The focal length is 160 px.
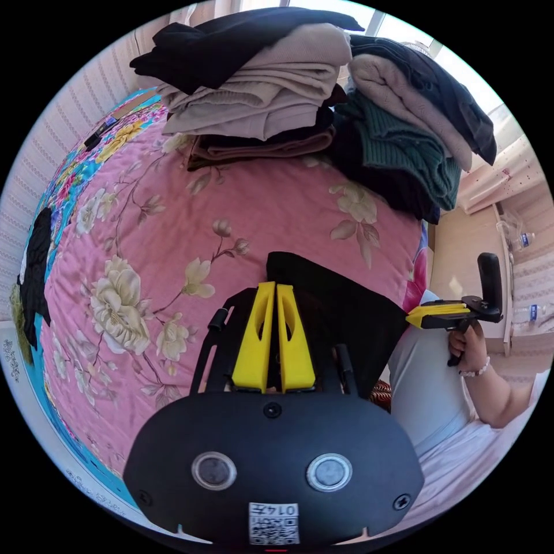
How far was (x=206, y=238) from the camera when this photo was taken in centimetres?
24.2

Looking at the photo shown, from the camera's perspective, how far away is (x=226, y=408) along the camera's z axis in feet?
0.148

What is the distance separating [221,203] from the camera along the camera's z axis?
254mm

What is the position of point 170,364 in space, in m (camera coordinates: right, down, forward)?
(-0.173, 0.129, 0.206)

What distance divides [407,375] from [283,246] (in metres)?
0.408

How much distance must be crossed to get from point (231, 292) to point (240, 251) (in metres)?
0.062

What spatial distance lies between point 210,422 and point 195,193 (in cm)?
33.7

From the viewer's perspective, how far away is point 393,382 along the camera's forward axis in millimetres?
318

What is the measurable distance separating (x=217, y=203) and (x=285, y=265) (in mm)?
166

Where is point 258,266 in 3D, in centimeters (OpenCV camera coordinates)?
(-3.1, -2.4, 23.8)

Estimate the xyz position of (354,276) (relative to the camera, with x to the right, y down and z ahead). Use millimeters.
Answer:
(123, -10, 254)

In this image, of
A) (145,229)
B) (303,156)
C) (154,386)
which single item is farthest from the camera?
(303,156)

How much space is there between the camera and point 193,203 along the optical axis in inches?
9.97

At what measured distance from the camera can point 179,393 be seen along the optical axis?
20.1 centimetres

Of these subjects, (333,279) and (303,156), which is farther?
(303,156)

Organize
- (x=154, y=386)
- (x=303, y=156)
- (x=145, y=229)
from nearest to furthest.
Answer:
1. (x=154, y=386)
2. (x=145, y=229)
3. (x=303, y=156)

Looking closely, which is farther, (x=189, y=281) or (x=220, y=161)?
(x=220, y=161)

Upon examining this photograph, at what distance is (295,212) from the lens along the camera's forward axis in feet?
0.852

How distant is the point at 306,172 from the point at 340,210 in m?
0.104

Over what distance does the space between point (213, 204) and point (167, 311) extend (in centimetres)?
19.5

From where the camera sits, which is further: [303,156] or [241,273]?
[303,156]

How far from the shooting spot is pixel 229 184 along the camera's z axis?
0.262 meters

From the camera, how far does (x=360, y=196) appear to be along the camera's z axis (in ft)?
0.920
